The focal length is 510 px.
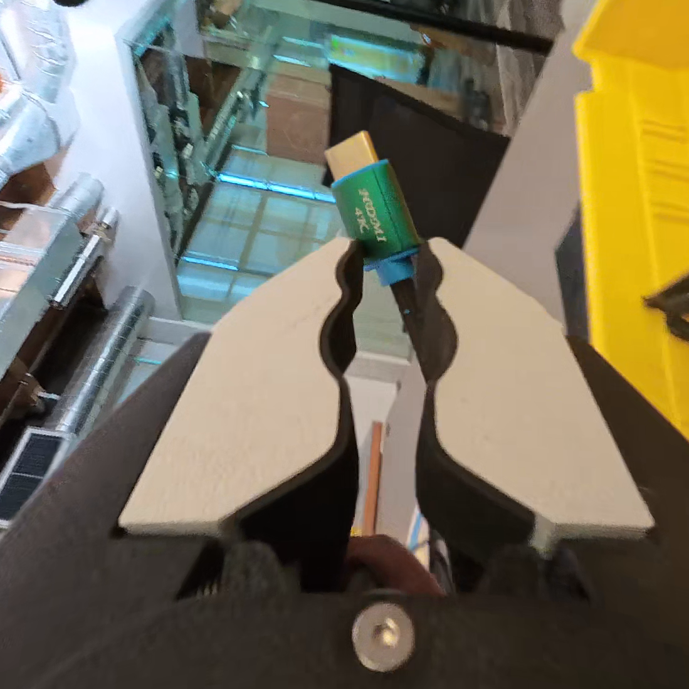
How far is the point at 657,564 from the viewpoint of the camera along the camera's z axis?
0.059 m

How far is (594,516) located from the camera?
63mm

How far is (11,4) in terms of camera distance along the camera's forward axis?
263.9 centimetres

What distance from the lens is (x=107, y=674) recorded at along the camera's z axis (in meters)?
0.053

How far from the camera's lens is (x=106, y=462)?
7.6 centimetres

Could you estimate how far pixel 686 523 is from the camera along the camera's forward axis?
0.062m

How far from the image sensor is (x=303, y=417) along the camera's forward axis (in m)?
0.079

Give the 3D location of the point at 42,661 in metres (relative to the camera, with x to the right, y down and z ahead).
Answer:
(-0.029, 0.030, 0.058)

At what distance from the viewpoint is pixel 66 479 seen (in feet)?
0.245

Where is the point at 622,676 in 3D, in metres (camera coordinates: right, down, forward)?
(0.026, 0.030, 0.048)

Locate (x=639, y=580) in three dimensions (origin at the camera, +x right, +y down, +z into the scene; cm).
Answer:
(3.4, 2.6, 5.7)

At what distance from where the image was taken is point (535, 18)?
2.765 metres
